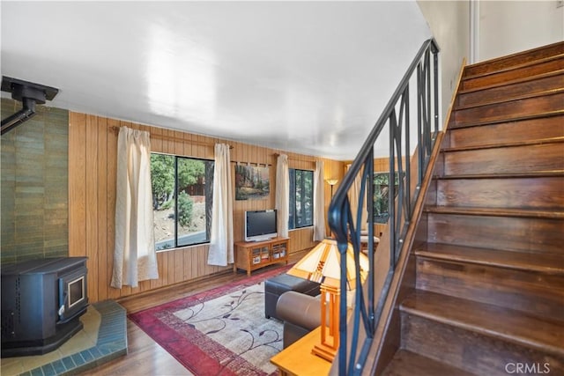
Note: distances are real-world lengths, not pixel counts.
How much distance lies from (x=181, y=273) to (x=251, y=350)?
2.06 metres

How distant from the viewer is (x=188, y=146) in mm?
4176

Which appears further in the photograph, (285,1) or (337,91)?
(337,91)

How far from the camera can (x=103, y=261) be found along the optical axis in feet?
10.8

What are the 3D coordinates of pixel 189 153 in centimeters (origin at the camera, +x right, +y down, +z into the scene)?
(-142, -52, 418)

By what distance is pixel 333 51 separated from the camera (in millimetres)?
1811

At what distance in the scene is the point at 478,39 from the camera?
3.32 m

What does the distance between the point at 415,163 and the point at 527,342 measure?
0.94 m

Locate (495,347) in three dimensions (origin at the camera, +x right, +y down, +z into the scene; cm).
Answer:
(68, 51, 88)

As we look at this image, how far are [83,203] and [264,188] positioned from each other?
3.00 metres

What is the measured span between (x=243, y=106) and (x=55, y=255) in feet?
8.35

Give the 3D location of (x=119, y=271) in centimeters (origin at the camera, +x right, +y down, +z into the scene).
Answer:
(-194, 100, 327)

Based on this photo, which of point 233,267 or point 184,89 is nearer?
point 184,89

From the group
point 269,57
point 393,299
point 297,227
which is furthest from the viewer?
point 297,227

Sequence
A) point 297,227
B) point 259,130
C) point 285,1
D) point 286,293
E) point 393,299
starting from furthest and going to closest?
point 297,227
point 259,130
point 286,293
point 285,1
point 393,299

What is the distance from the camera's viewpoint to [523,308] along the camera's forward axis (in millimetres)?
994

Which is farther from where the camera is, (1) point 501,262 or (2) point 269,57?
(2) point 269,57

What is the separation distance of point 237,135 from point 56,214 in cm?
247

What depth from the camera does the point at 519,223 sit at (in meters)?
1.21

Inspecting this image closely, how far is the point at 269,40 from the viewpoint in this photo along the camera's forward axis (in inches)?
65.2

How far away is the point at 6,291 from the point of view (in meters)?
2.23

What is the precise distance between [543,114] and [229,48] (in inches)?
72.7

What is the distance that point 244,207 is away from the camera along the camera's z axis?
5.07 metres
